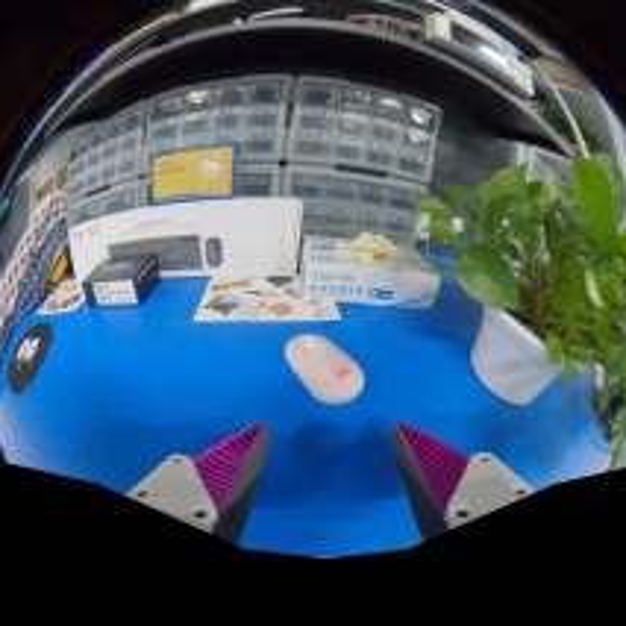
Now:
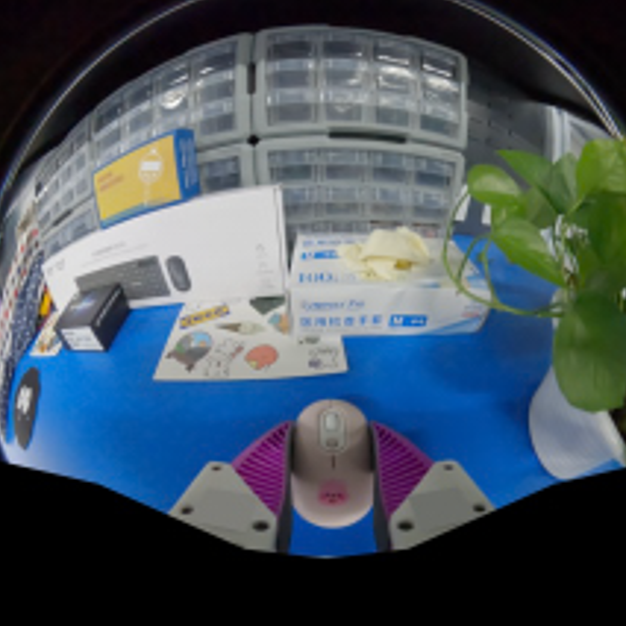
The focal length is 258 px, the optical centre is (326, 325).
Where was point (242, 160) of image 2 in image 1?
[273, 177]
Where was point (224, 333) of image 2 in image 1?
[249, 296]
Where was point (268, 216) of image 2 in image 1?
[291, 218]
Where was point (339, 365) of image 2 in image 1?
[335, 316]
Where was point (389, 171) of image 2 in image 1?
[372, 197]
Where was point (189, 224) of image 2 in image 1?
[232, 215]
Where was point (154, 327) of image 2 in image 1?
[186, 291]
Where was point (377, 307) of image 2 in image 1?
[361, 281]
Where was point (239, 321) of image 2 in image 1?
[260, 289]
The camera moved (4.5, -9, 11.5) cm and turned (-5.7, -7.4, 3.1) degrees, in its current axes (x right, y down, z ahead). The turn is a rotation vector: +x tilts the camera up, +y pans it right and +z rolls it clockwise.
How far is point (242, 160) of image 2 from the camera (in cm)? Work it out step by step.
In image 1: (273, 177)
Lens distortion: too large to triangulate
Depth ≈ 26.2 cm
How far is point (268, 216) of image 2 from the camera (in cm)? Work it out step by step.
In image 1: (291, 218)
Lens distortion: too large to triangulate
Depth ≈ 25.9 cm
